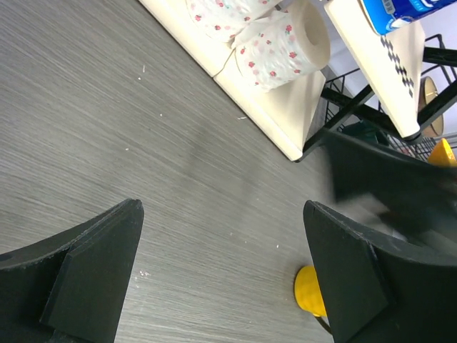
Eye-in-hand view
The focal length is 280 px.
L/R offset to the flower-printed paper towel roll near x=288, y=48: 9.2 cm to the right
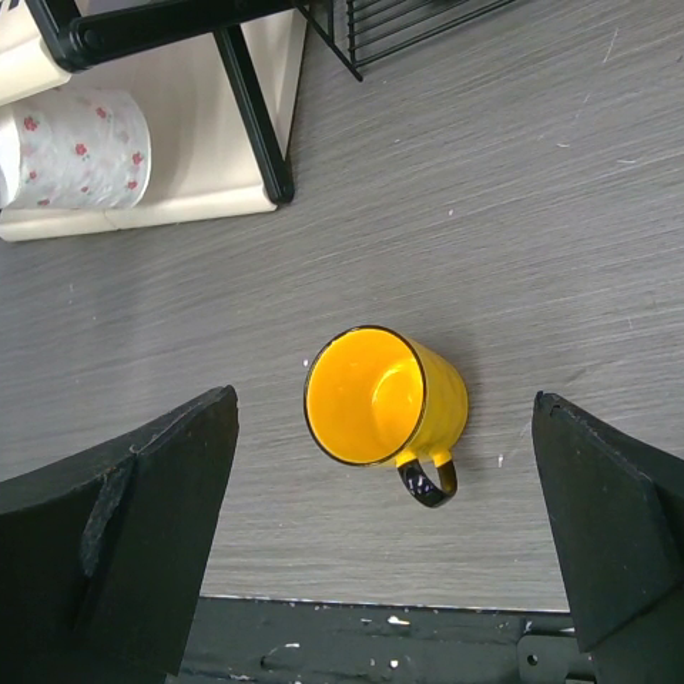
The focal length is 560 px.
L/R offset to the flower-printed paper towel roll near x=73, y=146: 26.5 cm to the left
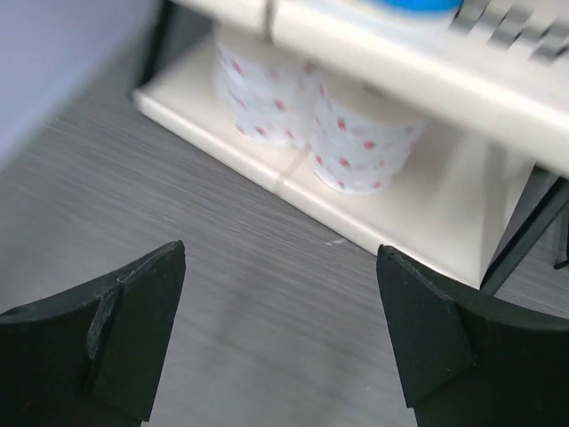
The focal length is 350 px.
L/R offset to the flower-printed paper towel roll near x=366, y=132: 7.1 cm to the right
